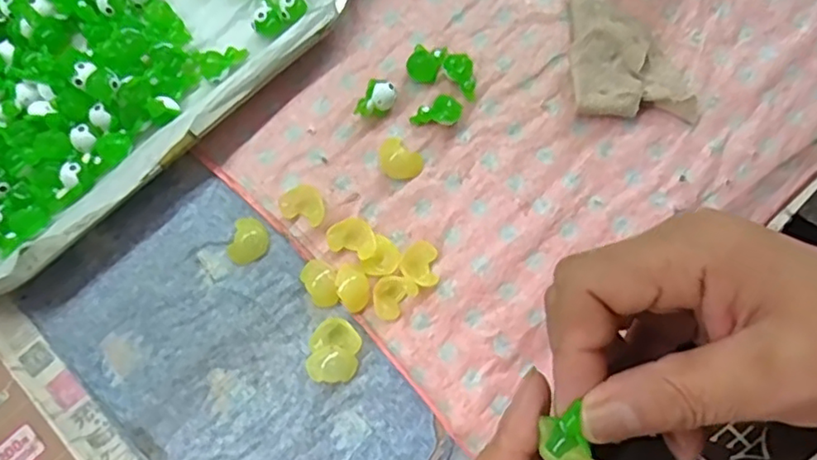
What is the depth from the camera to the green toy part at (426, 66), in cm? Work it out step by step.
Edge pixels: (436, 48), (422, 84)
Real span across the line of sight ≈ 2.0 cm
Span in pixels = √((436 − 422)² + (84 − 48)²) = 39 px
Focal length ≈ 620 px
Distance = focal length × real span / span in pixels = 620 × 2.0 / 39 = 31.8 cm
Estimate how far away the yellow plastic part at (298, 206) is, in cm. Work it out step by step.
Edge pixels: (278, 205), (325, 205)
Real span across the line of sight ≈ 2.3 cm
Span in pixels = 325 − 278 = 47 px
Distance = focal length × real span / span in pixels = 620 × 2.3 / 47 = 30.3 cm
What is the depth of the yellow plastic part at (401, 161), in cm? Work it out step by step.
Edge pixels: (378, 158), (423, 158)
Real span across the line of sight ≈ 2.3 cm
Span in pixels = 423 − 378 = 45 px
Distance = focal length × real span / span in pixels = 620 × 2.3 / 45 = 31.7 cm
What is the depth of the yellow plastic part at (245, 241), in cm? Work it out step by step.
Edge pixels: (247, 216), (247, 264)
Real span across the line of sight ≈ 2.4 cm
Span in pixels = 264 − 216 = 48 px
Distance = focal length × real span / span in pixels = 620 × 2.4 / 48 = 31.0 cm
